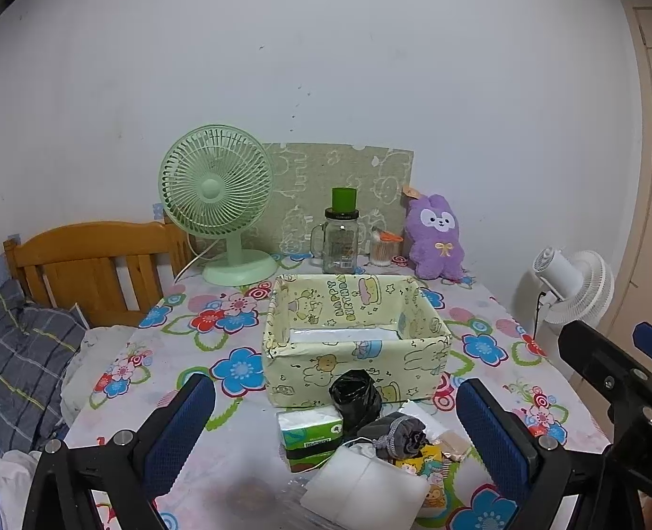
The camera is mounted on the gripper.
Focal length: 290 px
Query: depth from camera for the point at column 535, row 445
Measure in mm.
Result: 55 mm
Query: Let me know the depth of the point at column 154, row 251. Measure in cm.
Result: 70.1 cm
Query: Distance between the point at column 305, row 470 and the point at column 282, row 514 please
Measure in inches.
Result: 2.1 in
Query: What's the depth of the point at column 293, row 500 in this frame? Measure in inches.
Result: 7.7 in
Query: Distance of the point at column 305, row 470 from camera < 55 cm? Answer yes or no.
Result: yes
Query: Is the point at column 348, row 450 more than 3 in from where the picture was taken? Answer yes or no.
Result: yes
